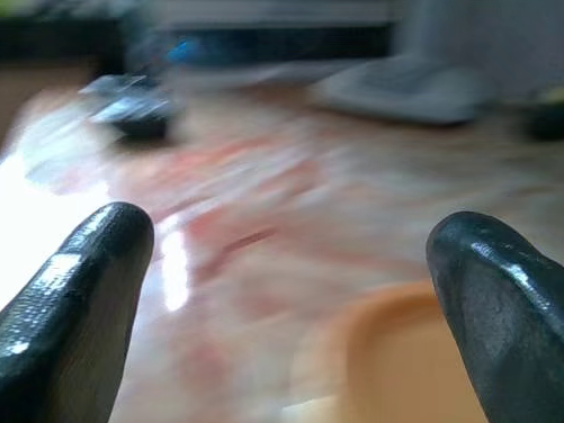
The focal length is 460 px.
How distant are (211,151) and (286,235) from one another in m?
0.218

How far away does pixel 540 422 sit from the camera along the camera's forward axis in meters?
0.066

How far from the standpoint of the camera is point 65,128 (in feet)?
2.035

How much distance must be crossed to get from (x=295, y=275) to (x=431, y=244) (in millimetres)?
233

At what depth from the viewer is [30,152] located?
526 millimetres

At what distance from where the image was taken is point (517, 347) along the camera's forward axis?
7.1 centimetres

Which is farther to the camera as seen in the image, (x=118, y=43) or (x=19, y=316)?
(x=118, y=43)

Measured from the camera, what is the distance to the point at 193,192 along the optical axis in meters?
0.443

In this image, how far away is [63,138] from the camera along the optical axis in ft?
1.890

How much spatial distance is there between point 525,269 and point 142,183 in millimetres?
423

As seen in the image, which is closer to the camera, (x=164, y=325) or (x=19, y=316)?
(x=19, y=316)

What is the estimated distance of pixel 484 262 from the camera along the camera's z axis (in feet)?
0.267

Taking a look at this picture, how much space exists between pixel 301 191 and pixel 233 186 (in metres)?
0.068

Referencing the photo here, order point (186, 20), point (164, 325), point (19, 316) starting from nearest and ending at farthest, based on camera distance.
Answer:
point (19, 316) → point (164, 325) → point (186, 20)

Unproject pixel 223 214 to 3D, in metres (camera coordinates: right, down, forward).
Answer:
(-0.052, 0.003, 0.408)

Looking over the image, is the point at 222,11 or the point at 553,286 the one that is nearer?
the point at 553,286

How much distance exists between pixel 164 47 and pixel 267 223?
67.0 cm

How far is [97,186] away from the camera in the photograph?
1.458ft

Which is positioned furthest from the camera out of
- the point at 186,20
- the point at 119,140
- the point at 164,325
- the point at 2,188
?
the point at 186,20

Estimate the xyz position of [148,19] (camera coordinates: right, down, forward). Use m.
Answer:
(-0.269, -0.386, 0.905)

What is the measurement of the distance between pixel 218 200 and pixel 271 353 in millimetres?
203

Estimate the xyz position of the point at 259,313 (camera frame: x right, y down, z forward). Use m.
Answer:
(-0.014, 0.065, 0.291)

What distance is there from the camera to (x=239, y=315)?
288mm
